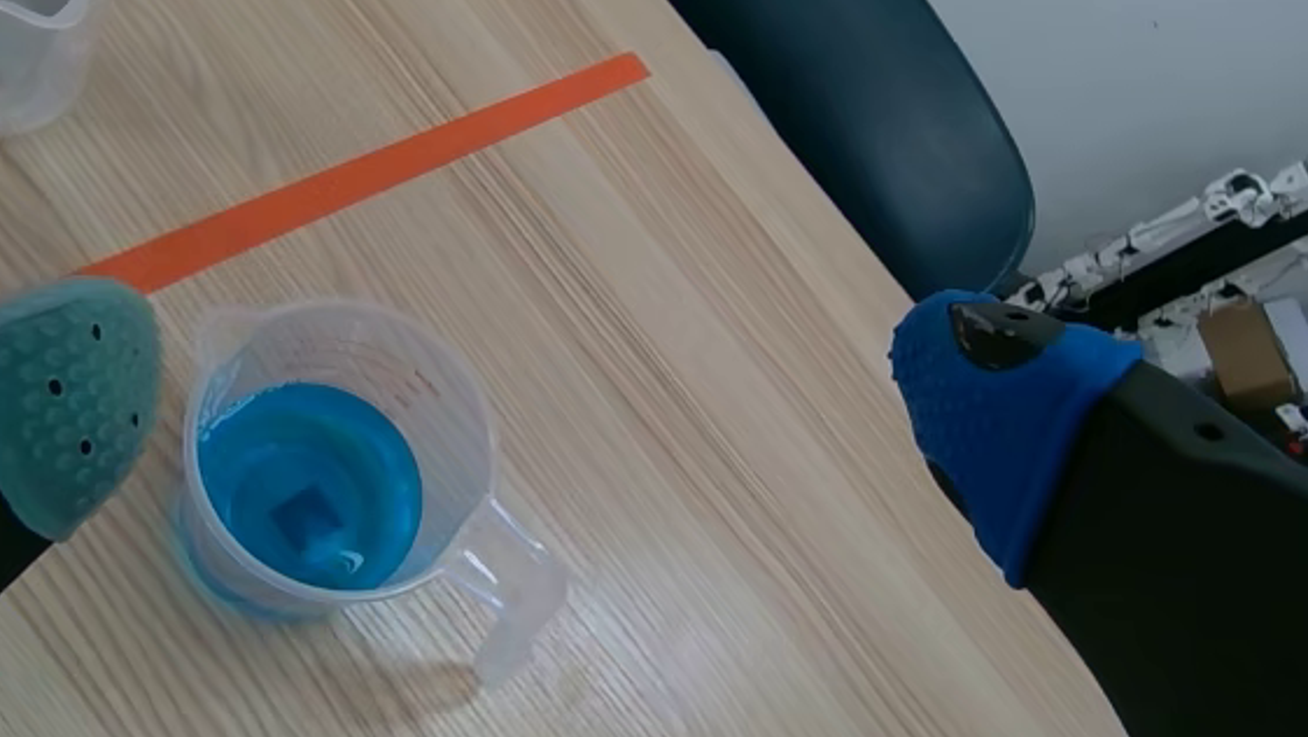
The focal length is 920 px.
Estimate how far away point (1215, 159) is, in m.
1.572
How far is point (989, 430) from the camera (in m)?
0.097
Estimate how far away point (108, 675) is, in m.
0.286
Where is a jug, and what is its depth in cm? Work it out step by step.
Position in the image: (357, 348)
Endpoints: (338, 610), (423, 329)
Apparent size = sqrt((423 - 338)^2 + (610 - 329)^2) = 294 px
Actual size: about 9.0 cm
Depth = focal length * actual size / apparent size = 920 * 9.0 / 294 = 28.2 cm
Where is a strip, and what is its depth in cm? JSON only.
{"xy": [197, 246], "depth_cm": 36.5}
